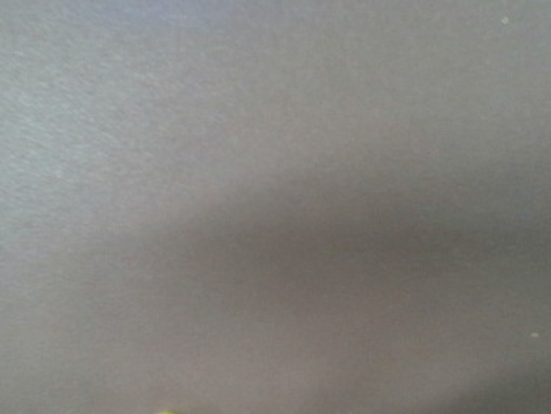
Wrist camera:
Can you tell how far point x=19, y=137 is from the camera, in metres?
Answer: 0.142 metres.
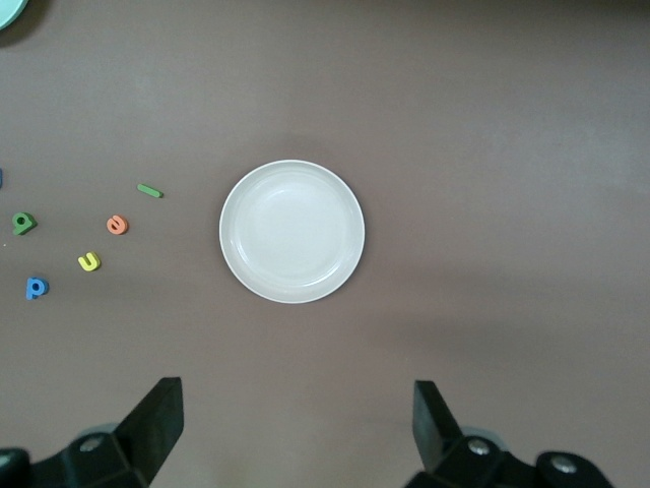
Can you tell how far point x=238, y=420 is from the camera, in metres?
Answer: 0.614 metres.
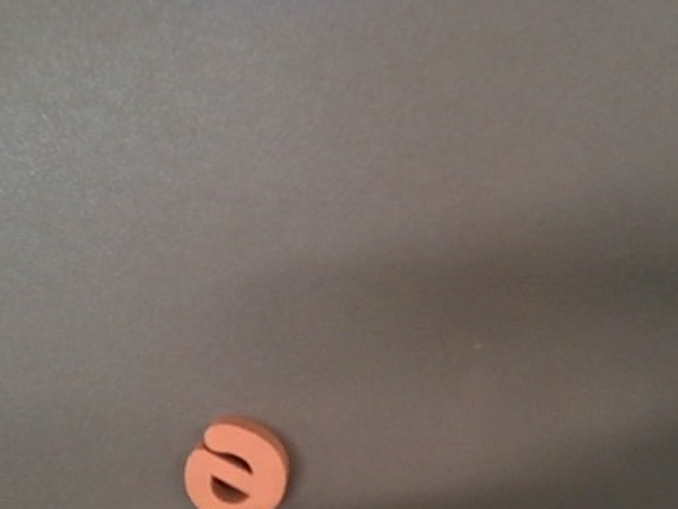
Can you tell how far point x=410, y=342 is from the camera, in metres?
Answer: 0.185 metres.
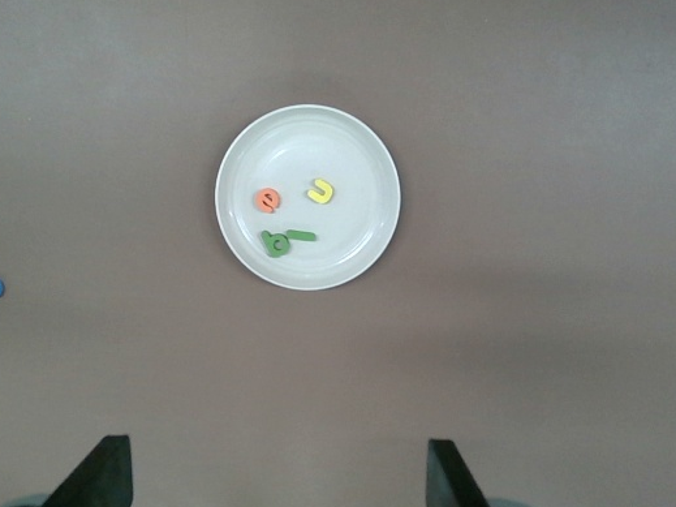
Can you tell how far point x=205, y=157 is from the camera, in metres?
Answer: 0.552 metres.
